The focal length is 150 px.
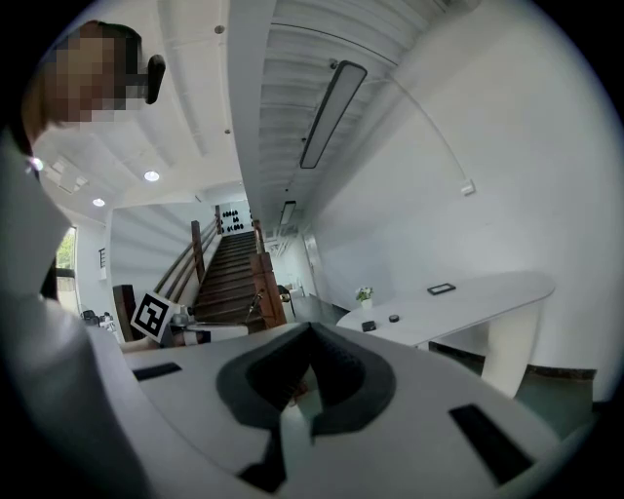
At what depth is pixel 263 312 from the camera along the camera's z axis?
1.028m

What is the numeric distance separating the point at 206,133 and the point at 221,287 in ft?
15.804

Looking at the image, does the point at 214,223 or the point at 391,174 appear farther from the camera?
the point at 214,223

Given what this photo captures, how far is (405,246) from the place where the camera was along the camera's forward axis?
4.281 feet

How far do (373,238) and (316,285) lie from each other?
2.773 meters

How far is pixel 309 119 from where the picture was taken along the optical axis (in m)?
1.307

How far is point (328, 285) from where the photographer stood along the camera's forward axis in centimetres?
334.3

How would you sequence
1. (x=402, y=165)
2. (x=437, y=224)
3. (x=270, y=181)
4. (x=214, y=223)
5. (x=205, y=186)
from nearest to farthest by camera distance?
1. (x=437, y=224)
2. (x=402, y=165)
3. (x=270, y=181)
4. (x=214, y=223)
5. (x=205, y=186)

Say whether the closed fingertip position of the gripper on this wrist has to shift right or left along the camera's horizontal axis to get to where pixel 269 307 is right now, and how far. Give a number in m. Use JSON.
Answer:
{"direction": "left", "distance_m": 0.328}

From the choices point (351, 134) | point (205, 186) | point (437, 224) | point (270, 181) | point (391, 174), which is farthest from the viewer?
point (205, 186)

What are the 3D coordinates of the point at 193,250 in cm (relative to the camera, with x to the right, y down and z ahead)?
(-247.7, 3.0, 253.3)

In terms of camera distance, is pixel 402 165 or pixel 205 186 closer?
pixel 402 165

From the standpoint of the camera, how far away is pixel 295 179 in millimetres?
2437

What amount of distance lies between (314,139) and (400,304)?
5.069 ft

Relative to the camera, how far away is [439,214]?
3.025ft

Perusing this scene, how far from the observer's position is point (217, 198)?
5.485 m

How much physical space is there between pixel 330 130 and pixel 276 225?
349.9 cm

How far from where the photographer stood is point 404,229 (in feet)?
4.191

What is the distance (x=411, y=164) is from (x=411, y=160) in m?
0.034

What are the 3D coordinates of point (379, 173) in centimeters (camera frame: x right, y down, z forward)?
(70.3, -80.5, 138.3)

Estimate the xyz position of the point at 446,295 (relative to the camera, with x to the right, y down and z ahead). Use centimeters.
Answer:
(76.0, 26.6, 65.2)

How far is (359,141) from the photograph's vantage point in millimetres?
1497

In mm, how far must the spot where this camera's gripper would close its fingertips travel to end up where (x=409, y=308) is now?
840

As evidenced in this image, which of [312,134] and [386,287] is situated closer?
[312,134]

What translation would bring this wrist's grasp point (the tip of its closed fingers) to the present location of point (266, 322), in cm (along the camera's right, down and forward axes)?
(-35.0, 50.0, 91.5)

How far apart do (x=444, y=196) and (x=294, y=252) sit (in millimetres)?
4648

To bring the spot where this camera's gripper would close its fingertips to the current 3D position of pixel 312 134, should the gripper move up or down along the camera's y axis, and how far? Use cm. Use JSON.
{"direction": "up", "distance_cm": 111.7}
